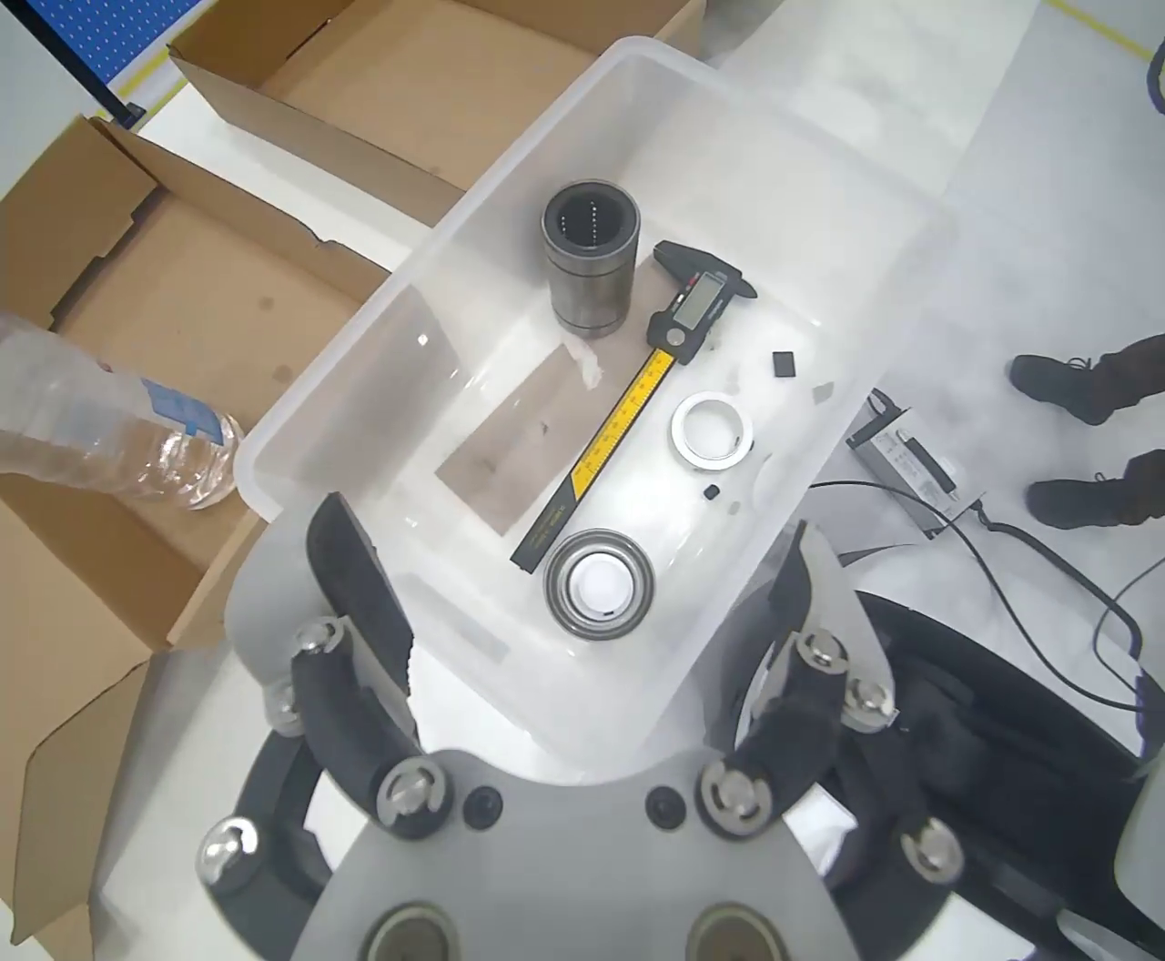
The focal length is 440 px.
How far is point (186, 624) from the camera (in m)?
0.194
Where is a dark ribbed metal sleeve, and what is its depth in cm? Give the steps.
Position in the image: (591, 259)
Edges: (547, 259), (635, 259)
Apparent span = 635 − 547 = 88 px
Physical span ≈ 4.6 cm
Distance from the camera = focal length × physical span / apparent span = 440 × 4.6 / 88 = 23.0 cm
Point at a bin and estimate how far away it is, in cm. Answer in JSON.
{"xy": [783, 128], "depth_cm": 20.2}
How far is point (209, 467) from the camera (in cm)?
24.2
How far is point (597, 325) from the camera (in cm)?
27.1
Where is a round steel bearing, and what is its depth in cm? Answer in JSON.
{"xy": [597, 582], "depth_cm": 25.1}
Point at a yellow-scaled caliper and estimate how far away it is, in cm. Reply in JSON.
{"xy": [637, 400], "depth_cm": 26.8}
